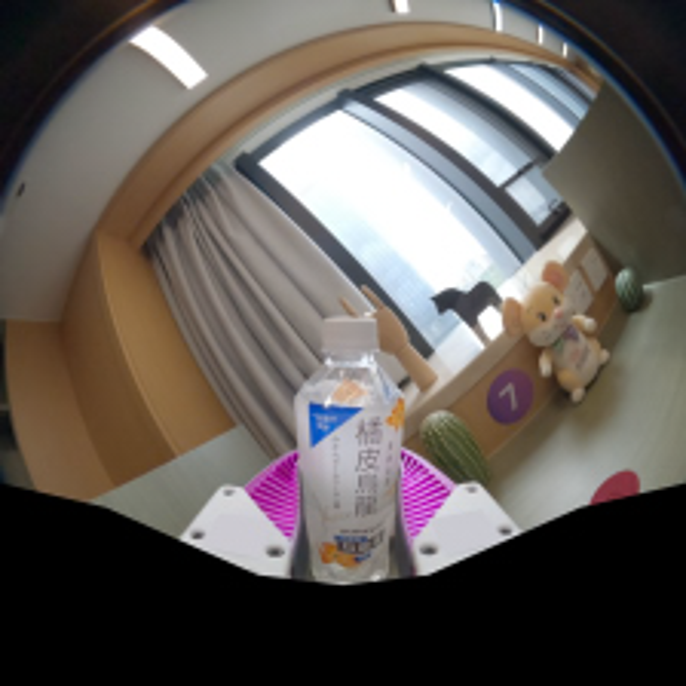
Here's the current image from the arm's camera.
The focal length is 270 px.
i need the depth for pixel column 414, row 313
[centimeters] No need to be exact. Digits only.
109

How far apart, point to point, are pixel column 485, row 271 and pixel column 243, row 405? [centimeters] No need to be exact. Digits only.
118

Which would the camera see as farther away: pixel column 320, row 166 or pixel column 267, row 225?
pixel column 320, row 166

Farther one, pixel column 243, row 405 or pixel column 485, row 271?
pixel column 485, row 271

